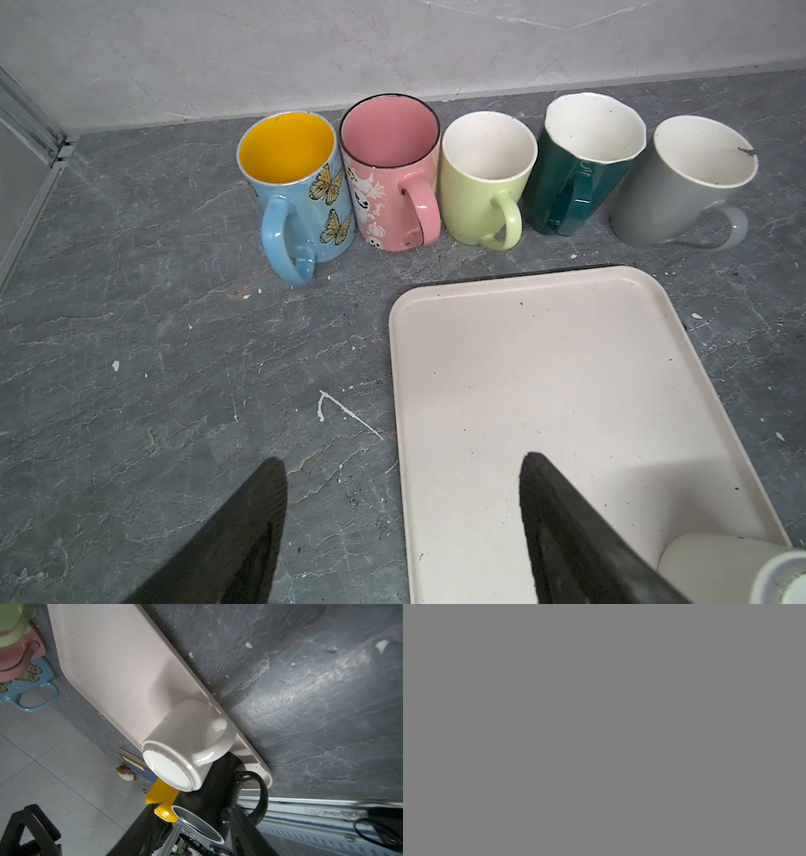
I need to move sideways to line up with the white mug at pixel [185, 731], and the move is 1cm left.
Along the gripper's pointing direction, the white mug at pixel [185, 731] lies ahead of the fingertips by 7cm.
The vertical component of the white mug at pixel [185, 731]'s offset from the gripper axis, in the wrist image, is 2cm up.
